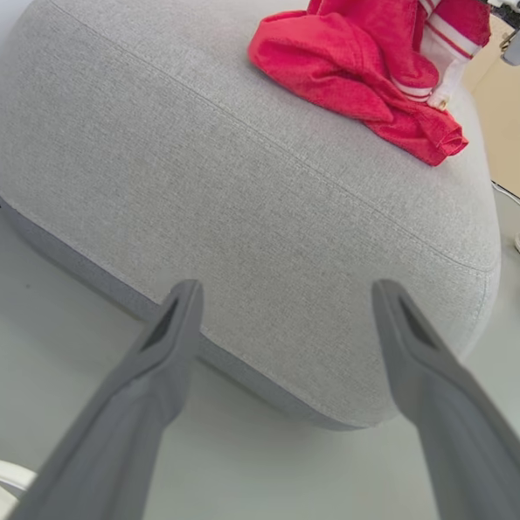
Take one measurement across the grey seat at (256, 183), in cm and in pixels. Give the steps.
True size: about 50.2 cm
Edges: (6, 41), (488, 315)
Size in pixels = sqrt((488 - 6)^2 + (315 - 41)^2) = 554 px
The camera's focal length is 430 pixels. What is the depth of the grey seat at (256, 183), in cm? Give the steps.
Depth = focal length * true size / size in pixels = 430 * 50.2 / 554 = 39.0 cm
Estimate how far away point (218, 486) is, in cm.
43.6
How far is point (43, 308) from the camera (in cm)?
49.2
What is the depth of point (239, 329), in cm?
41.0
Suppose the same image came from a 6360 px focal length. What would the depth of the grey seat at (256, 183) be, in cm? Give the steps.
Depth = focal length * true size / size in pixels = 6360 * 50.2 / 554 = 576.3 cm
